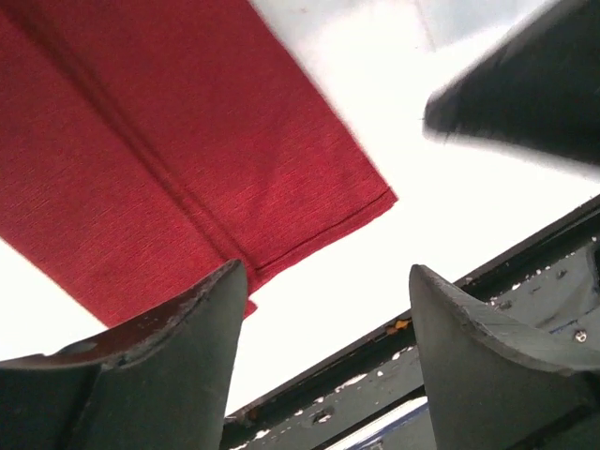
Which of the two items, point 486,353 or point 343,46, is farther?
point 343,46

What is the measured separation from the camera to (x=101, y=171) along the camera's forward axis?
202 millimetres

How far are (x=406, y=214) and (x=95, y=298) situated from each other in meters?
0.186

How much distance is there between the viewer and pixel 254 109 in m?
0.206

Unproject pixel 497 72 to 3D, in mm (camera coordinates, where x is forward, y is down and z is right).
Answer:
(116, -45, 59)

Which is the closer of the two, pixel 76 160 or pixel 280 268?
pixel 76 160

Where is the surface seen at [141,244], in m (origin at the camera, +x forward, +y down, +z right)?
(0.223, 0.010, -0.085)

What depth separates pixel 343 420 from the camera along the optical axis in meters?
0.299

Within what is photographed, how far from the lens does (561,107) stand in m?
0.110

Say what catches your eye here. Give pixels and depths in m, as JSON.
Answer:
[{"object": "folded napkin", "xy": [164, 142], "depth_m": 0.203}]

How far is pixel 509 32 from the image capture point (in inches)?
8.54

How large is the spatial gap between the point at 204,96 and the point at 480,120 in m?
0.131

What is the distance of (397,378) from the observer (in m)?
0.293

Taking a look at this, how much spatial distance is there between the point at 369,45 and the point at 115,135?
13.5 centimetres

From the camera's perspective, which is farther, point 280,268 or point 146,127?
point 280,268

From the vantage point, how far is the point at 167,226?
0.223 m

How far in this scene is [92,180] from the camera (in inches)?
8.00

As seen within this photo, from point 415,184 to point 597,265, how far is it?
16.8cm
